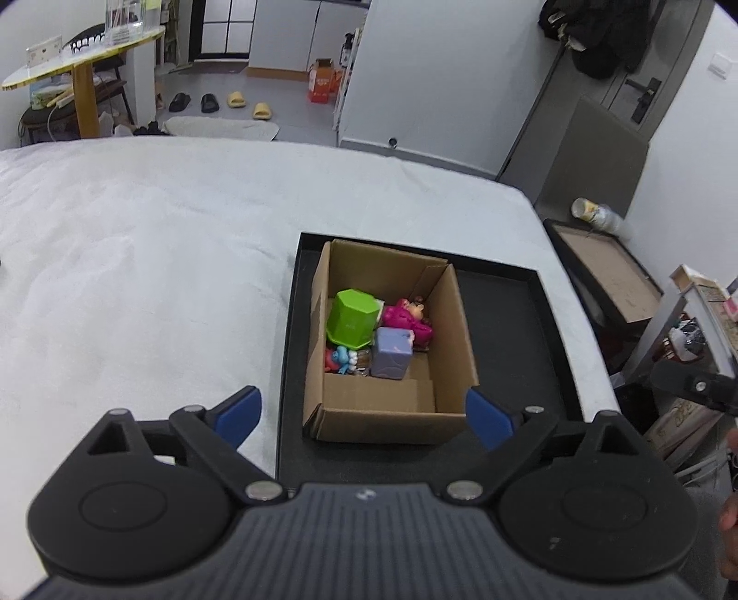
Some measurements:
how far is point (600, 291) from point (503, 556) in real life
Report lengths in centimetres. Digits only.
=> 77.9
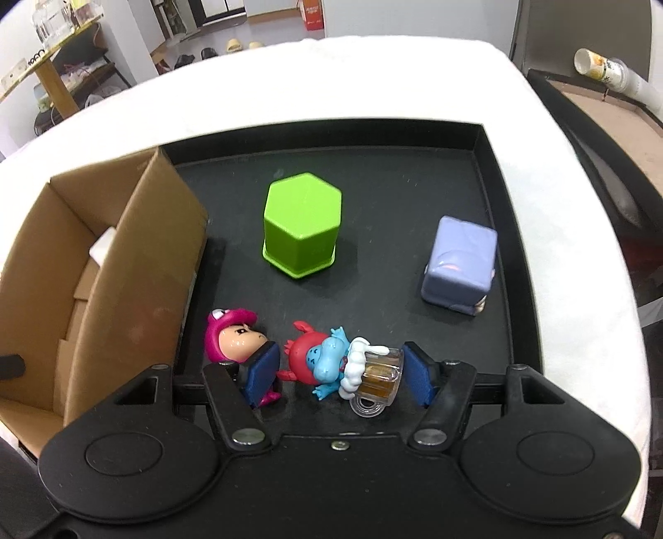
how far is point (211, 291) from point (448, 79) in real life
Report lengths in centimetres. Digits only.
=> 39.8
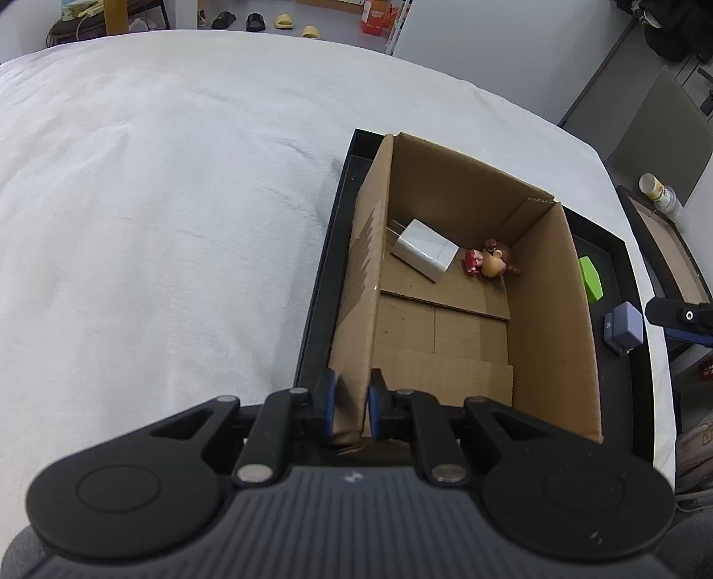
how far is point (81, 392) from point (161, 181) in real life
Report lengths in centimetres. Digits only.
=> 20.9
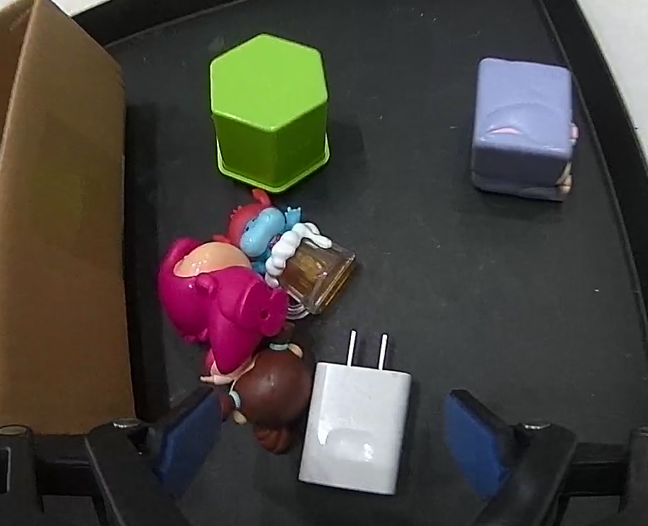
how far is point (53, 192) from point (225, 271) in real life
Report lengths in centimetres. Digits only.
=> 7.7
